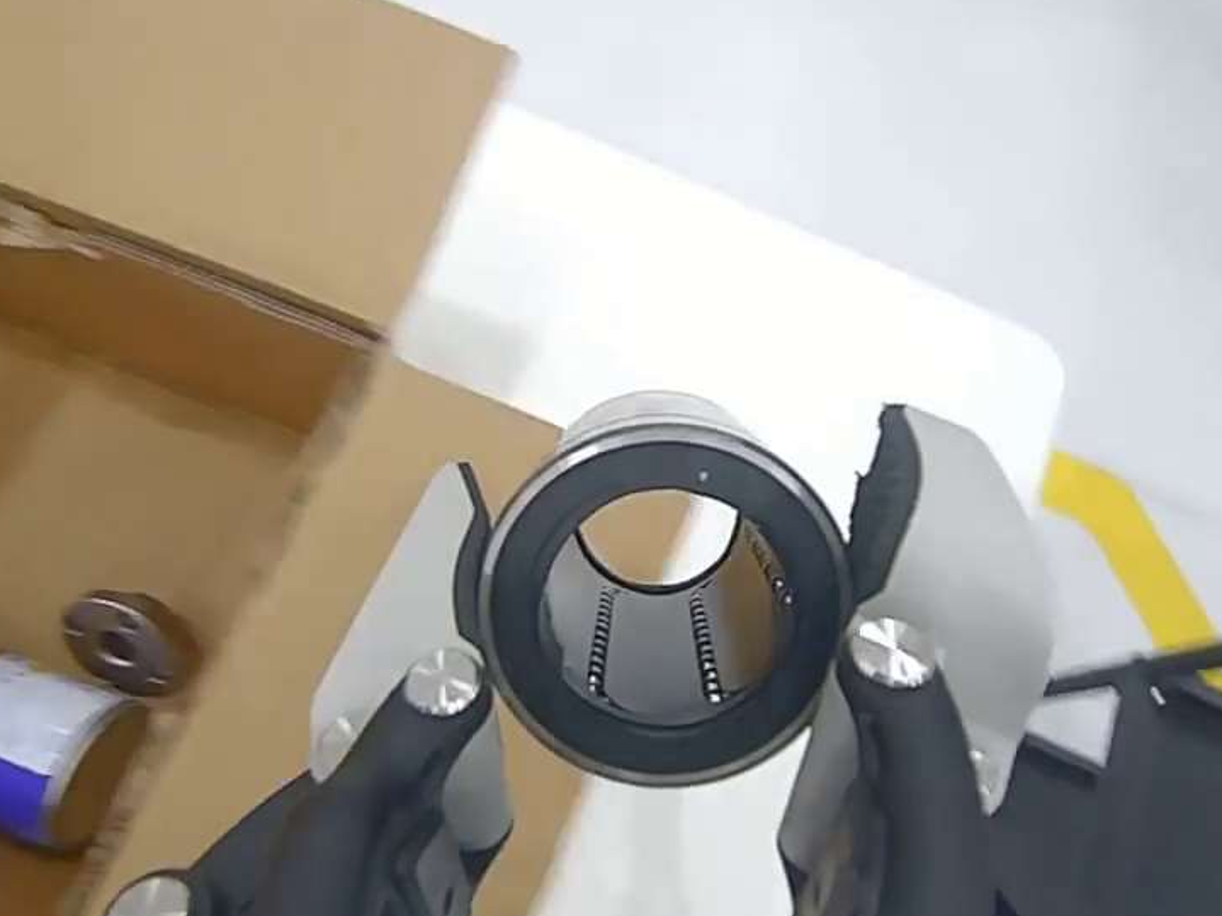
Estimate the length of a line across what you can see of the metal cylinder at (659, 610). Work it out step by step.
Real size: about 4.9 cm
Edges: (552, 747), (780, 457)
Size in the image = sqrt((780 - 552)^2 + (747 - 457)^2) = 369 px
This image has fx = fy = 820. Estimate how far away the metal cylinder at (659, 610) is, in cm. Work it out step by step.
Depth = focal length * real size / size in the image = 820 * 4.9 / 369 = 10.9 cm
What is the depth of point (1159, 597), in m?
1.18
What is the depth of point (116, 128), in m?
0.29
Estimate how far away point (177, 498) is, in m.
0.40
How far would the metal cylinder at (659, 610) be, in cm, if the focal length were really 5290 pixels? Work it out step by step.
Depth = focal length * real size / size in the image = 5290 * 4.9 / 369 = 70.2 cm
